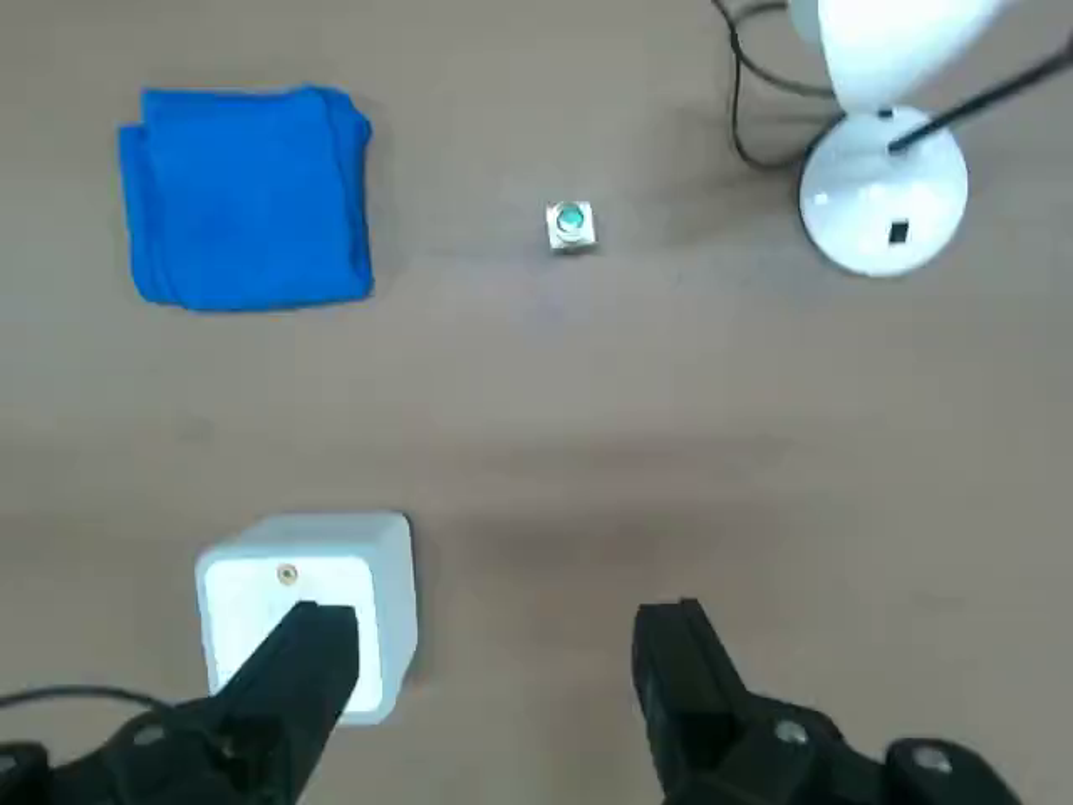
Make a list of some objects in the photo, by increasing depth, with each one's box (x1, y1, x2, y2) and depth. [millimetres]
1. white plastic box: [196, 512, 417, 724], 500 mm
2. small green push button: [557, 205, 585, 231], 505 mm
3. white desk lamp: [790, 0, 1073, 277], 545 mm
4. blue folded cloth: [119, 87, 372, 312], 547 mm

